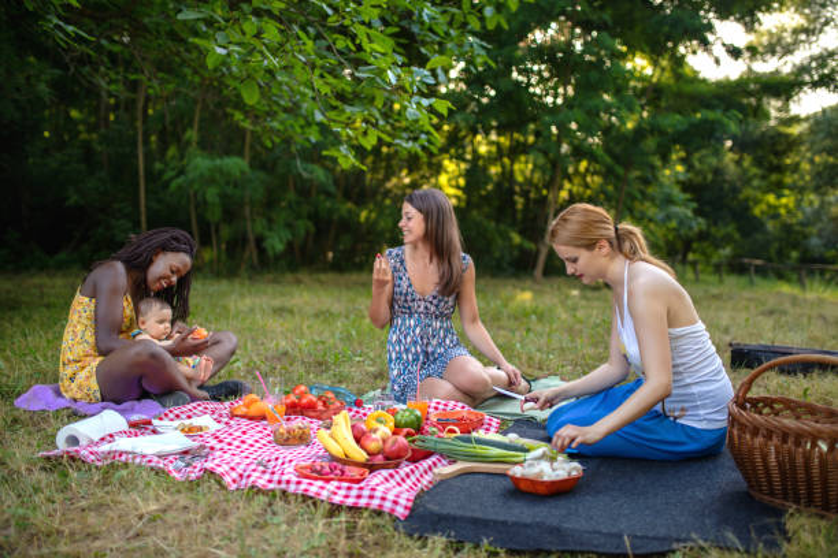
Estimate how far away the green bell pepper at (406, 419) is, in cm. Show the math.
Opposite edges: (394, 419), (422, 419)
Physical span ≈ 16.1 cm
Span in the image = 422 − 394 = 28 px
Focal length ≈ 640 px
Depth = focal length × physical span / span in the image = 640 × 16.1 / 28 = 368.0 cm
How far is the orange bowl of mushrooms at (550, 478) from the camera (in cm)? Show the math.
Opposite edges: (509, 480), (583, 474)
Physical span ≈ 34.7 cm
Span in the image = √((583 − 509)² + (480 − 474)²) = 74 px
Depth = focal length × physical span / span in the image = 640 × 34.7 / 74 = 300.1 cm
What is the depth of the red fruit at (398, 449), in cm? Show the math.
Opposite edges: (382, 449), (410, 449)
Physical span ≈ 13.8 cm
Span in the image = 410 − 382 = 28 px
Depth = focal length × physical span / span in the image = 640 × 13.8 / 28 = 315.4 cm
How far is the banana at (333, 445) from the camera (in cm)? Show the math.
Opposite edges: (319, 429), (341, 458)
Physical span ≈ 18.7 cm
Span in the image = √((341 − 319)² + (458 − 429)²) = 36 px
Depth = focal length × physical span / span in the image = 640 × 18.7 / 36 = 332.4 cm
